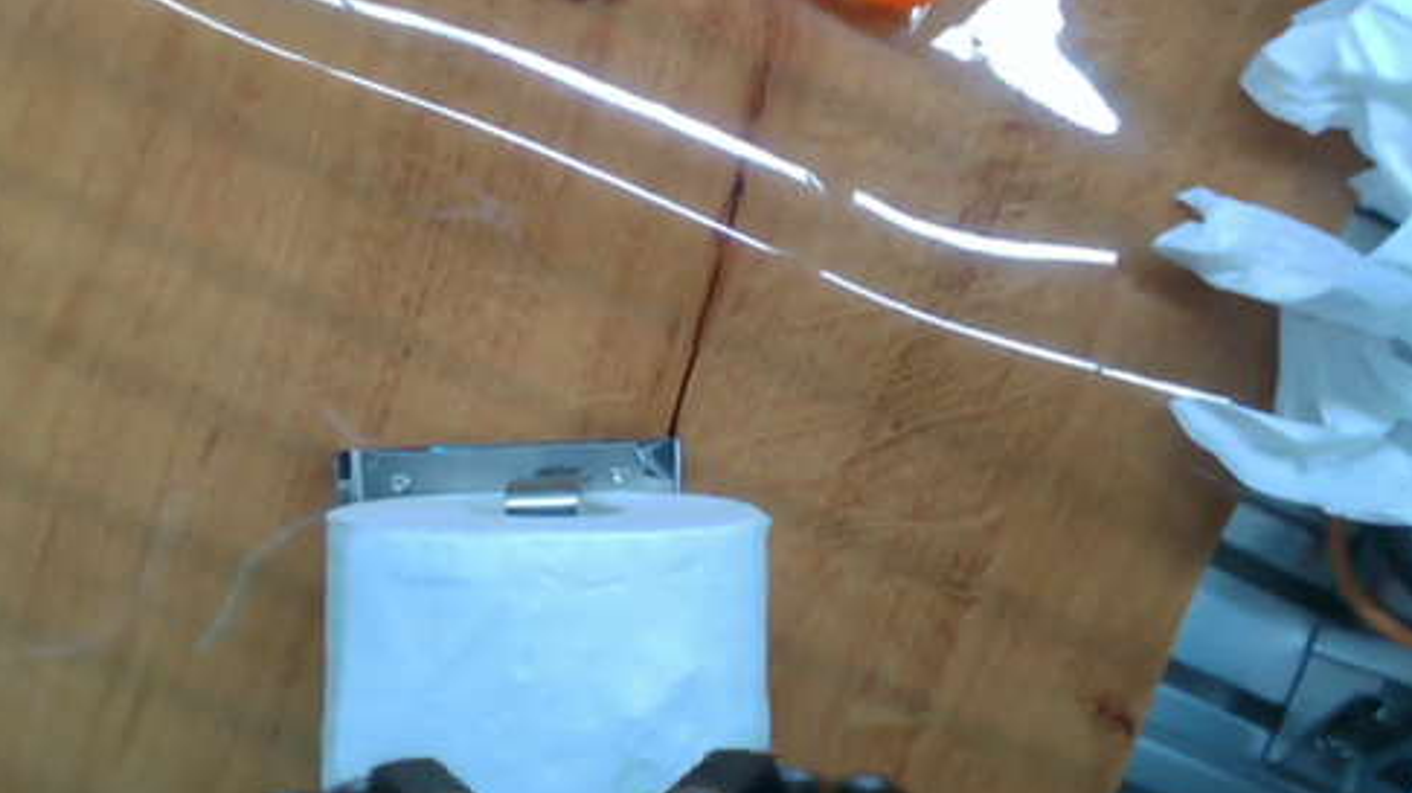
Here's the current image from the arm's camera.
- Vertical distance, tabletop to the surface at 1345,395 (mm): 21
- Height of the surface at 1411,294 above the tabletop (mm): 66
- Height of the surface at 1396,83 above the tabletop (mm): 37
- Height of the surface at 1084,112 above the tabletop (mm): 0
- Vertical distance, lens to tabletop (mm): 394
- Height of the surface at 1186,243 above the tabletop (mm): 17
